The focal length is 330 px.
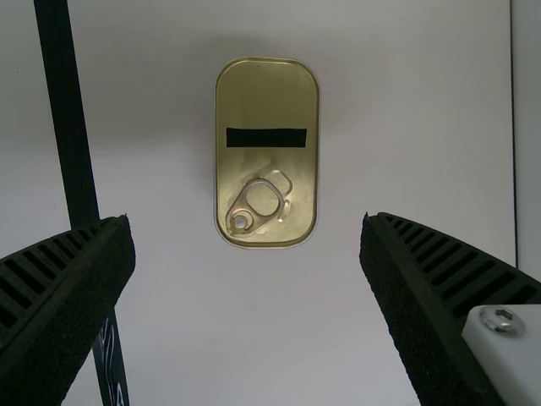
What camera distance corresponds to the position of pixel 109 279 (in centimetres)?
9.7

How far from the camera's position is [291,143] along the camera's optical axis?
18.0cm

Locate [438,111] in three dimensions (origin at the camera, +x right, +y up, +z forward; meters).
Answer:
(0.120, 0.066, 0.237)

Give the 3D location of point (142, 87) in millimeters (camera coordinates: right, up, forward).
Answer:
(-81, 73, 209)

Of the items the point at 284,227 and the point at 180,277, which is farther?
the point at 180,277

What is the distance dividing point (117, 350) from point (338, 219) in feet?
0.575

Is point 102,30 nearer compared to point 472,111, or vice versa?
point 102,30

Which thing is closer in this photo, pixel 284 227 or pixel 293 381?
pixel 284 227

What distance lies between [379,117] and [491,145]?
0.091 m

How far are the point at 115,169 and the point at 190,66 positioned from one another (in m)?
0.082

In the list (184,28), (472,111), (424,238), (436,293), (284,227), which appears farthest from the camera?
(472,111)

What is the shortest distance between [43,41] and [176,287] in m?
0.173

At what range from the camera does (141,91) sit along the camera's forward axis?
0.209 metres

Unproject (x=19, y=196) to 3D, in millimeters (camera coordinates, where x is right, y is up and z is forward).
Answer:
(-157, 4, 205)

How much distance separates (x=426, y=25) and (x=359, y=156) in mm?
103

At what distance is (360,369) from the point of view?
0.247 meters

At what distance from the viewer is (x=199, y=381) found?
231 millimetres

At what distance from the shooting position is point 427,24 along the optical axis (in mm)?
230

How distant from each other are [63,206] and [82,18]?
0.384 feet

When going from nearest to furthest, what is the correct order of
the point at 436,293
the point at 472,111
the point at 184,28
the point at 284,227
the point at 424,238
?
the point at 436,293 < the point at 424,238 < the point at 284,227 < the point at 184,28 < the point at 472,111

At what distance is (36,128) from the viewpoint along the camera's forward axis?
0.203 meters

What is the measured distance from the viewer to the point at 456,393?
5.8cm

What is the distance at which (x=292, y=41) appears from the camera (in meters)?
0.219
